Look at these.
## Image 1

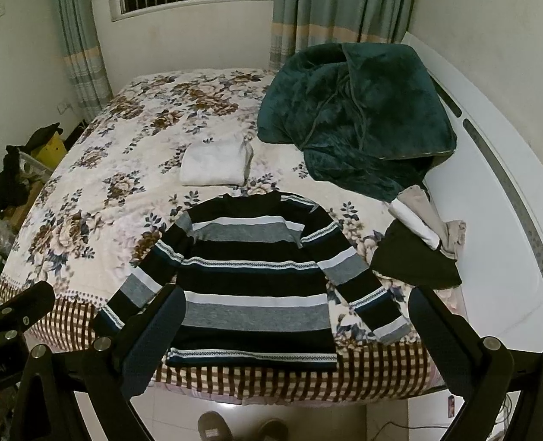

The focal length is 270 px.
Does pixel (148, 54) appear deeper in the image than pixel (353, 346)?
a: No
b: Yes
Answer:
b
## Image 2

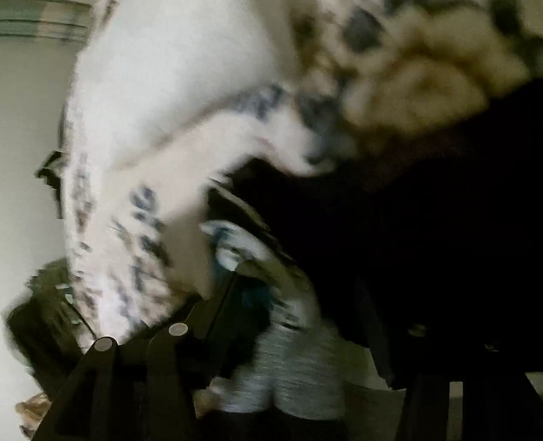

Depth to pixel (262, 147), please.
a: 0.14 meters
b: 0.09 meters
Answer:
a
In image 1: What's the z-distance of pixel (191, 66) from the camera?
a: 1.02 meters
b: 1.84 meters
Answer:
b
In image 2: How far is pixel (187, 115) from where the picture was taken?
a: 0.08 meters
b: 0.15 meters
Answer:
b
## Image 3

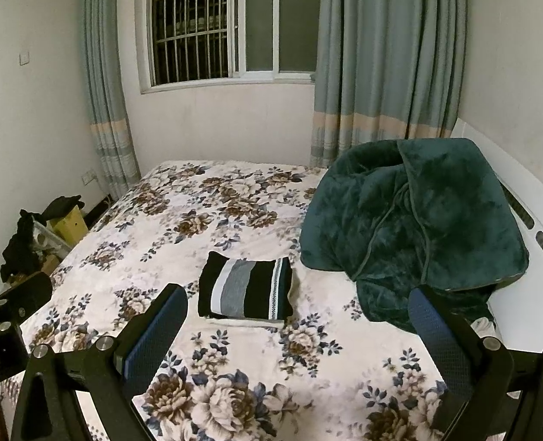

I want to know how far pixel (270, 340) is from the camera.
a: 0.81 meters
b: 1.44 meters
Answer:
a
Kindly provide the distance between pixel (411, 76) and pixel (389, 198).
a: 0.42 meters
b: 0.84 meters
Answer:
b
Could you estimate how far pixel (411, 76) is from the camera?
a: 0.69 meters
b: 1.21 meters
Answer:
b
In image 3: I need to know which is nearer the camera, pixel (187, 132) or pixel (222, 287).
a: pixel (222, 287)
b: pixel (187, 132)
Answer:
a
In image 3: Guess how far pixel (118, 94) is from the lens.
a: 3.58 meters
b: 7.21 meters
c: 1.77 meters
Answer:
c
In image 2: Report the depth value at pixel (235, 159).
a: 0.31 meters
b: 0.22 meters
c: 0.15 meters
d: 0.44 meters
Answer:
c
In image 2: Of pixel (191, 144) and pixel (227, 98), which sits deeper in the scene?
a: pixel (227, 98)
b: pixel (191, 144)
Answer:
b
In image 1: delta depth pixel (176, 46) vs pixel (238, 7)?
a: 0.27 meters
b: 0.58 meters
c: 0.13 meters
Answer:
a
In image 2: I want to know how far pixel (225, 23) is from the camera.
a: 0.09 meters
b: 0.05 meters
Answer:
a
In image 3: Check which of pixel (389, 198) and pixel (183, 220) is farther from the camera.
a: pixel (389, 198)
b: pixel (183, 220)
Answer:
b
